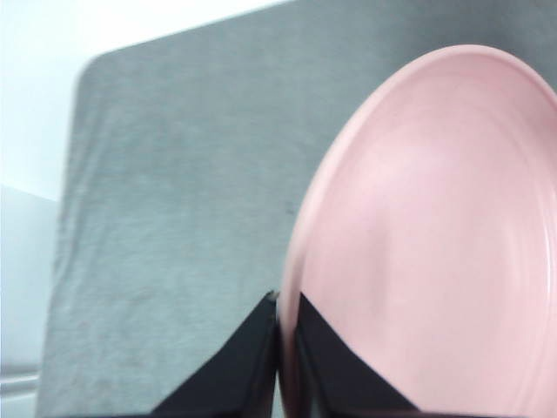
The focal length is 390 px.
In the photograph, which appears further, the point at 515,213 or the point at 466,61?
the point at 515,213

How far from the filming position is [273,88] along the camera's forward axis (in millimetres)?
505

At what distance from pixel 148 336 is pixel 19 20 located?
0.489m

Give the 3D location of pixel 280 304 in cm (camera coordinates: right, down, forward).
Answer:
(-0.1, 2.6, 10.8)

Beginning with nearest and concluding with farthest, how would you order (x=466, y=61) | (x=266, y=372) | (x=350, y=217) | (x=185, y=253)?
(x=266, y=372) → (x=350, y=217) → (x=466, y=61) → (x=185, y=253)

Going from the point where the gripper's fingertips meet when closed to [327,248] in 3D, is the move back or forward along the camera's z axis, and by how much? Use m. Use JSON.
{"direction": "forward", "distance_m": 0.034}

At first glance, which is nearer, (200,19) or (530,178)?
(530,178)

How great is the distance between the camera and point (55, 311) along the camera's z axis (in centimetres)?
53.8

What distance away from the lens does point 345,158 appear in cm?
15.4

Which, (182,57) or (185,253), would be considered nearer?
(185,253)

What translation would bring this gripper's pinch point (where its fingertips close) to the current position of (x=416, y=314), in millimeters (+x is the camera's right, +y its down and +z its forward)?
(61, 20, 64)

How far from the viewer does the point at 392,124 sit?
17.5cm

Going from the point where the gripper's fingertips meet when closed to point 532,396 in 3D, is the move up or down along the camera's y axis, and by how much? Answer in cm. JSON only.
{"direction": "down", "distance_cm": 7.1}

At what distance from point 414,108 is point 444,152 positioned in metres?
0.032

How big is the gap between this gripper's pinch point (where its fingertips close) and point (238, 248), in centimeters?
34.7

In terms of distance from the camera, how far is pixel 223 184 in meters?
0.495

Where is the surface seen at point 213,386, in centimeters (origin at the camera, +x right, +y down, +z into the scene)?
(-1.3, 3.3, 7.5)

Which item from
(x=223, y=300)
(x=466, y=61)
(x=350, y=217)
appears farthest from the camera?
(x=223, y=300)

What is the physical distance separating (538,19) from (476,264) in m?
0.346

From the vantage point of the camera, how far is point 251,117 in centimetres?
50.6

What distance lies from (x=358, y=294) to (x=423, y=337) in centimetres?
4.6

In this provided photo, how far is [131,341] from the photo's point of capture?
19.09 inches

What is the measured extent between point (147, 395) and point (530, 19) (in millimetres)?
590

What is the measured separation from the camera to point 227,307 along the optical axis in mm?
452

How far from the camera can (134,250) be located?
517mm

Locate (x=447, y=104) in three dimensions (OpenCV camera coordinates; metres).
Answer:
(0.079, -0.051, 0.192)

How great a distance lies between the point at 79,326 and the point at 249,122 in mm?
345
